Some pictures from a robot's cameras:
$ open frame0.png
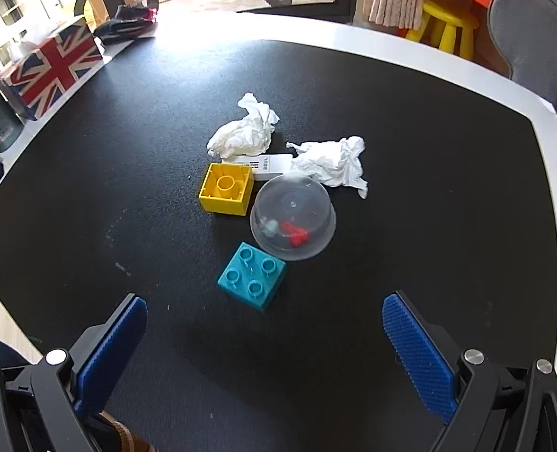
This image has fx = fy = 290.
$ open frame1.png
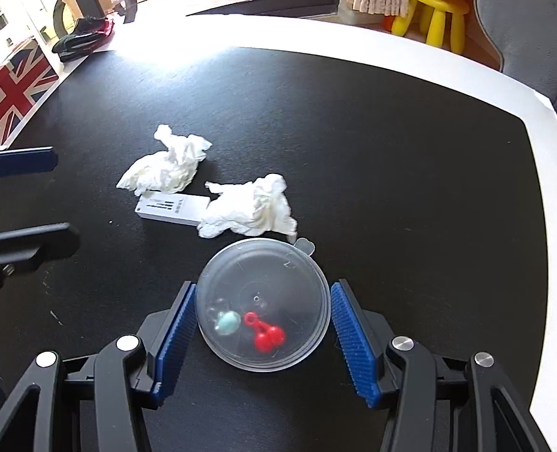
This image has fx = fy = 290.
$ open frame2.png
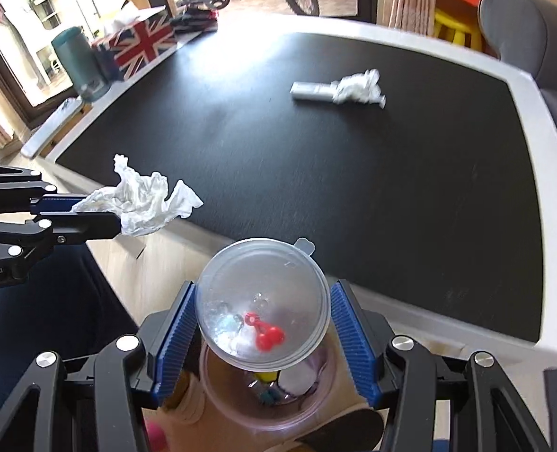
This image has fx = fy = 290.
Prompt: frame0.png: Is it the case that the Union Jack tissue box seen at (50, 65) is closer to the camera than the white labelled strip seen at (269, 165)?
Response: nope

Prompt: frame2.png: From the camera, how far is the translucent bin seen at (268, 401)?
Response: I'd say 53.0 cm.

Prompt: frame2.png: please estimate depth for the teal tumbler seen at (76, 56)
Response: Maybe 36.1 cm.

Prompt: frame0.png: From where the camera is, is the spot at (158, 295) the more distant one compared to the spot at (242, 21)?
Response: nope

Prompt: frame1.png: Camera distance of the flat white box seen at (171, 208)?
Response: Maybe 19.5 cm.

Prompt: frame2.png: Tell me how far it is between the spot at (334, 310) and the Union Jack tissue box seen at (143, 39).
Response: 59.7 cm

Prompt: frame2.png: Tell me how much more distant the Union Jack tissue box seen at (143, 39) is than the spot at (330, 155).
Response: About 15.9 cm.

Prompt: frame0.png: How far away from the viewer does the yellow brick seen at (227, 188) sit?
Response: Around 21.0 cm.

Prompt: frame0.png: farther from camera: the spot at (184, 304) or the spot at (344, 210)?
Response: The spot at (344, 210) is more distant.

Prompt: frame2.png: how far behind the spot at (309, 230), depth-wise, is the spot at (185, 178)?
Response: by 4.9 cm

